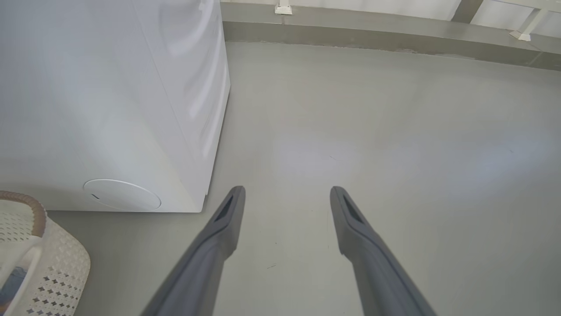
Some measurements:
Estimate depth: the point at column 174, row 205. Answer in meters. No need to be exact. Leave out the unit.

0.34

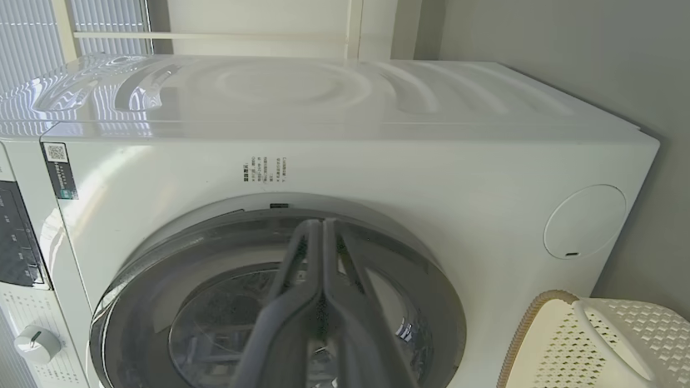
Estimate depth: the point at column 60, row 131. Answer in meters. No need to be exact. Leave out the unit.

0.37

